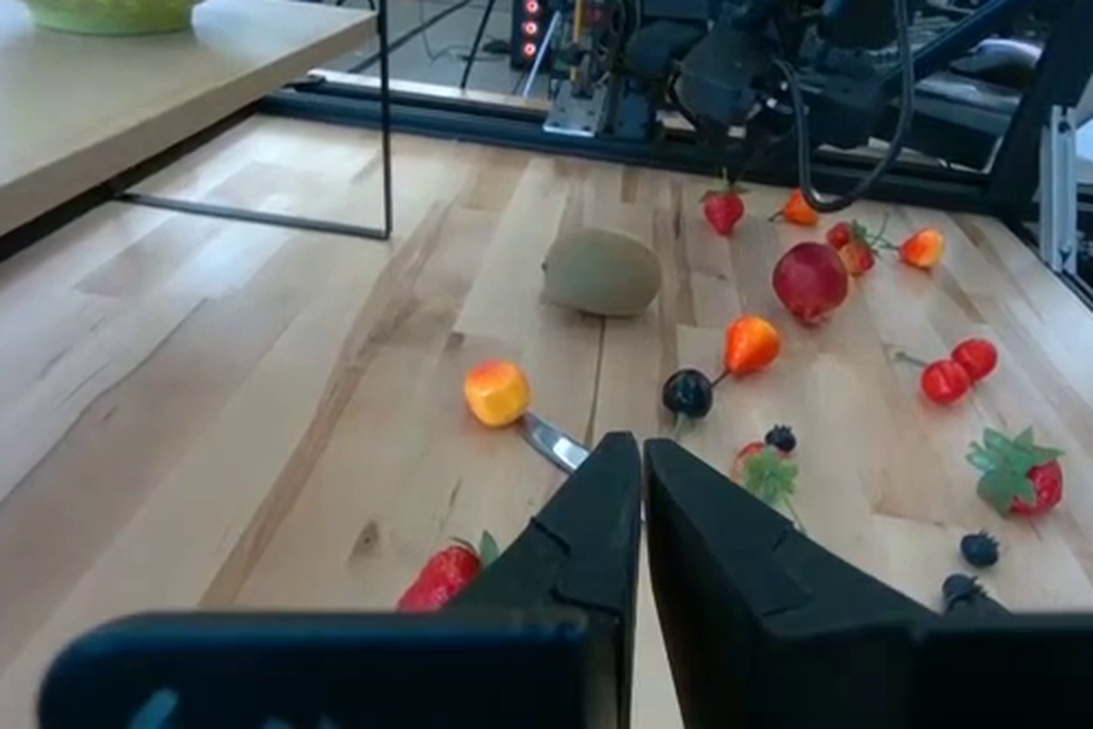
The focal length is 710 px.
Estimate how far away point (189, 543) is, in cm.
26.9
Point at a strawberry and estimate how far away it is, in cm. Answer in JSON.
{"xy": [1021, 475], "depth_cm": 32.6}
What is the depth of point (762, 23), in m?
0.47
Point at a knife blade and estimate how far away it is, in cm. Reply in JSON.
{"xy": [558, 446], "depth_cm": 33.4}
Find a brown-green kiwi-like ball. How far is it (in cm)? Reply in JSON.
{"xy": [602, 266], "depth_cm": 42.3}
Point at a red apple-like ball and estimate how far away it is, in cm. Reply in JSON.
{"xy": [813, 277], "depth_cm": 44.9}
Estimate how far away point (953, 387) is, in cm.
39.6
